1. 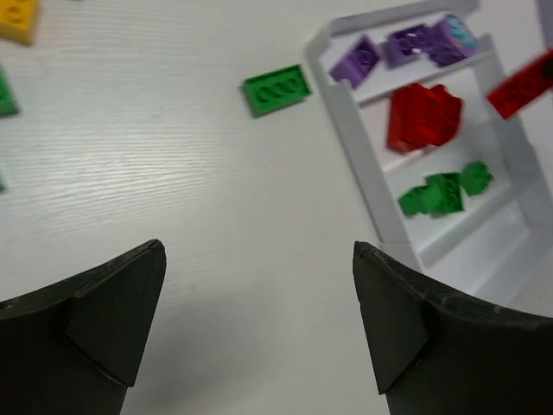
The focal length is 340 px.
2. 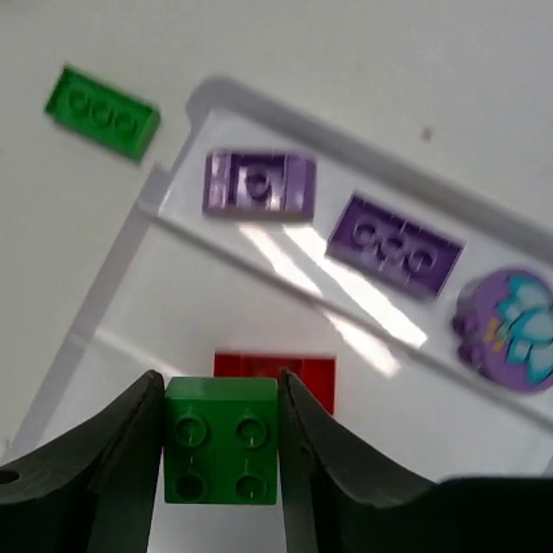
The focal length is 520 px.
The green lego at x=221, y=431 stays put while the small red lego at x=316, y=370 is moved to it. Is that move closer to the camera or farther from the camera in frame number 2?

closer

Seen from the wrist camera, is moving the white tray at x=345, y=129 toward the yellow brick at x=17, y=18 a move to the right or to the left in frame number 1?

left

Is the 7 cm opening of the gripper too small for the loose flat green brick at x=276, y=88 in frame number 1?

No.

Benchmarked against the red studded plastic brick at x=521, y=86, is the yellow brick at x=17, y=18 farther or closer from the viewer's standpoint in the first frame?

closer

